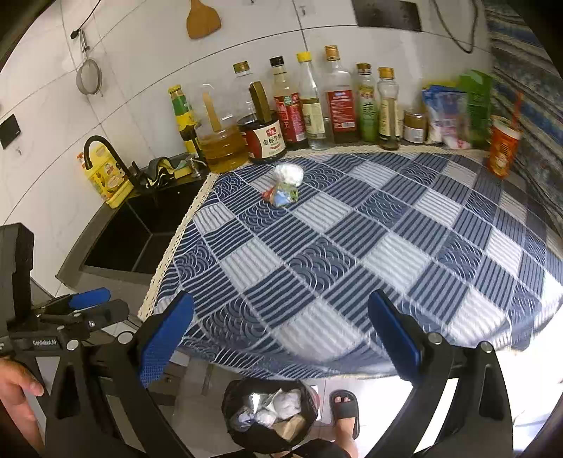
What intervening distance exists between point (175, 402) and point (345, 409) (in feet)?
3.009

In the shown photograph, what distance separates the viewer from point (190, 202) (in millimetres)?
622

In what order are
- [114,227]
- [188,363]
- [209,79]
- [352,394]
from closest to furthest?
[209,79], [114,227], [352,394], [188,363]

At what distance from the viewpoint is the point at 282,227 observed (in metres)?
0.356

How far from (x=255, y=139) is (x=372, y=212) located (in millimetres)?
310

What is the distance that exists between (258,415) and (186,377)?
0.766 meters

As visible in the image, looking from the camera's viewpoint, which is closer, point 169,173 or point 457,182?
point 457,182

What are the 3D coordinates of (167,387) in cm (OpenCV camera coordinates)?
(-59.4, 81.6, 82.5)

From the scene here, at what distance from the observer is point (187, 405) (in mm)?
832

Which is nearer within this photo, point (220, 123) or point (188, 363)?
point (220, 123)

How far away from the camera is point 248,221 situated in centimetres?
38.7

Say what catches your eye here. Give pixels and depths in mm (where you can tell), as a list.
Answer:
- round bin (269, 416): 438 mm
- crumpled white paper wad (289, 174): 395 mm
- orange cup (503, 146)

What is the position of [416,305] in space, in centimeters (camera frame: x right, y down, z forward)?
(16.5, 8.6, 21.3)

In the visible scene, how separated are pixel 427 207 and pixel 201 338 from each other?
41.1cm

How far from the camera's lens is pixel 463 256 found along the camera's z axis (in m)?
0.228

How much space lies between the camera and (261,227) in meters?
0.367

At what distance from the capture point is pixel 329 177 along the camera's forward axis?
41.8 centimetres

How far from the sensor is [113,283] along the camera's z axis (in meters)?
0.373
